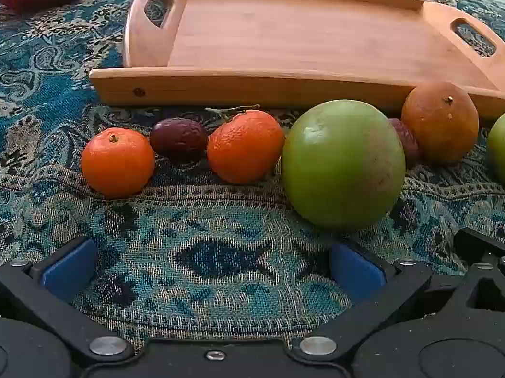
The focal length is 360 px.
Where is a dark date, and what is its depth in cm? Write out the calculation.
Position in the image: (179, 138)
Opposite edges: (174, 161), (181, 118)
Apparent size = √((181 − 174)² + (161 − 118)²) = 44 px
True size ≈ 2.2 cm
Depth = focal length × true size / apparent size = 360 × 2.2 / 44 = 18.0 cm
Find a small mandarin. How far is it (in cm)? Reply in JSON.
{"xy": [117, 162], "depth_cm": 15.8}
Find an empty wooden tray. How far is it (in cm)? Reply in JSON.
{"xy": [293, 40], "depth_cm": 29.2}
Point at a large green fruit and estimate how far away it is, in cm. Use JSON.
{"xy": [342, 164], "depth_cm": 13.1}
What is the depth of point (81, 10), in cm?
38.1
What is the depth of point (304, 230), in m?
0.154
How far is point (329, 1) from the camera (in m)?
0.386
